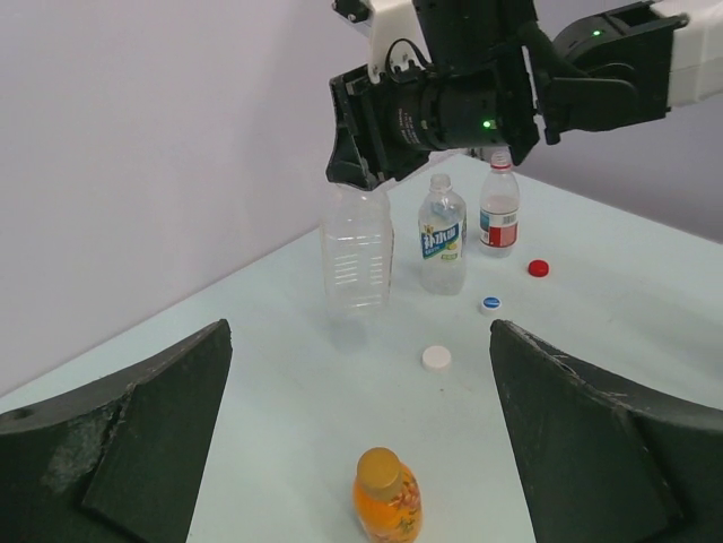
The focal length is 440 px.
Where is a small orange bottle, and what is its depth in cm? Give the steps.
Position in the image: (388, 500)
Edges: (353, 495), (419, 495)
Span in the image = 419 - 353 = 66 px
True span ≈ 6.2 cm
Distance from the camera = focal length · true span / span in the image = 440 · 6.2 / 66 = 41.3 cm
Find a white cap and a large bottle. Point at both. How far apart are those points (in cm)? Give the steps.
White cap: pixel (437, 356), depth ≈ 61.6 cm
Large bottle: pixel (443, 212), depth ≈ 62.4 cm
Gap in the image plane ≈ 20.3 cm
Depth gap = 62.4 - 61.6 = 0.8 cm
Distance = √(gap in the image plane² + depth gap²) = √(20.3² + 0.8²) = 20.3 cm
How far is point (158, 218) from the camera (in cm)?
71.2
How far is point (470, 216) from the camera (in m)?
0.872
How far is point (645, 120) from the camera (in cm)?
28.3
